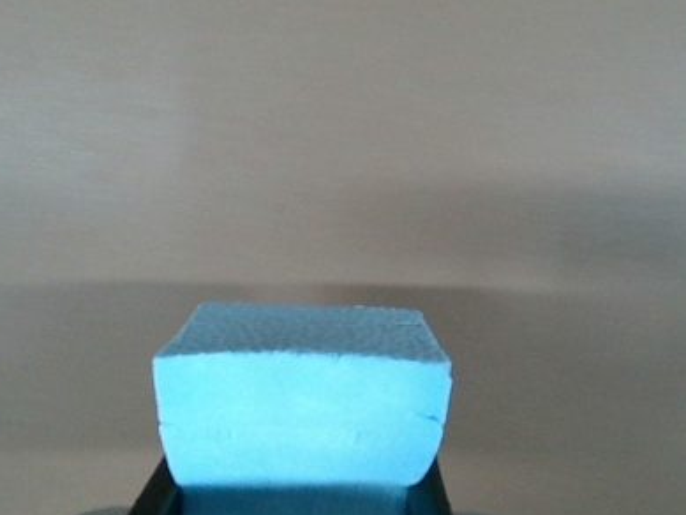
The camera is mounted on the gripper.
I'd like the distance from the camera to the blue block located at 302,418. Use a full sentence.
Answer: The blue block located at 302,418 has a depth from the camera of 0.127 metres.
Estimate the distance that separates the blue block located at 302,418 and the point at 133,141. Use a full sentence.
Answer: Measured in 3D, the distance from the blue block located at 302,418 to the point at 133,141 is 0.158 metres.
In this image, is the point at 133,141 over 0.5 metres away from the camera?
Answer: no
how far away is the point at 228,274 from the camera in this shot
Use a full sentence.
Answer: The estimated depth of the point at 228,274 from the camera is 0.255 metres.
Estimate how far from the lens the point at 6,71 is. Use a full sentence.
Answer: The point at 6,71 lies at roughly 0.246 metres from the camera.
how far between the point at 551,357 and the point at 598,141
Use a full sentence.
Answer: In the real scene, the point at 551,357 and the point at 598,141 are separated by 0.083 metres, point to point.
